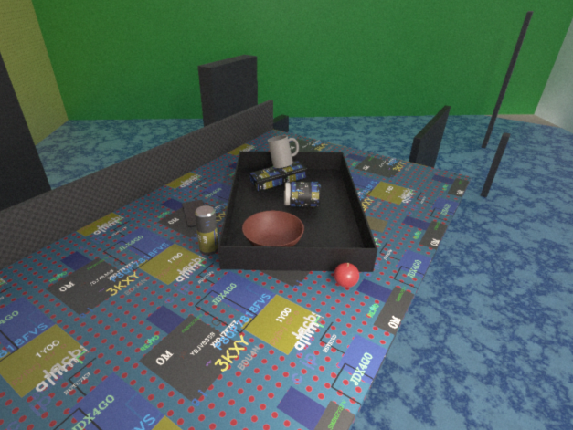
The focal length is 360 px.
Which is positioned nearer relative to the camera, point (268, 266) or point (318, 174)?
point (268, 266)

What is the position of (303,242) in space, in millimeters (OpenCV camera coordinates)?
(50, 78, 1053)

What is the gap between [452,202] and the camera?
1.269m

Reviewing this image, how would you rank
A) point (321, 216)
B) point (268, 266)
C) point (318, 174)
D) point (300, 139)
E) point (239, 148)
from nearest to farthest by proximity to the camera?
point (268, 266) < point (321, 216) < point (318, 174) < point (239, 148) < point (300, 139)

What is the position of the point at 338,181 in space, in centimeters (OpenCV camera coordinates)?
(19.4, -12.7, 137.1)

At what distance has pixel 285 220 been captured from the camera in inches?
42.66

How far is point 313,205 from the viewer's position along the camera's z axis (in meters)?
1.191

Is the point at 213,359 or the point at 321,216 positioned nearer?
the point at 213,359

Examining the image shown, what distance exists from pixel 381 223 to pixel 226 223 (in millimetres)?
481

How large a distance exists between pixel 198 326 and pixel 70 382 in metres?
0.258

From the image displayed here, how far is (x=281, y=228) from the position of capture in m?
1.084

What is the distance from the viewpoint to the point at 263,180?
126.8cm

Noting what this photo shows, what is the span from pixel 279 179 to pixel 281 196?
0.068 meters

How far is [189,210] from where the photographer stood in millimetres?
1169

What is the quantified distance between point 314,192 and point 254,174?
26.1 centimetres

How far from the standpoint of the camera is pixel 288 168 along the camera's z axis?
1.329m

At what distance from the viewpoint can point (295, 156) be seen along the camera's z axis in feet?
4.664
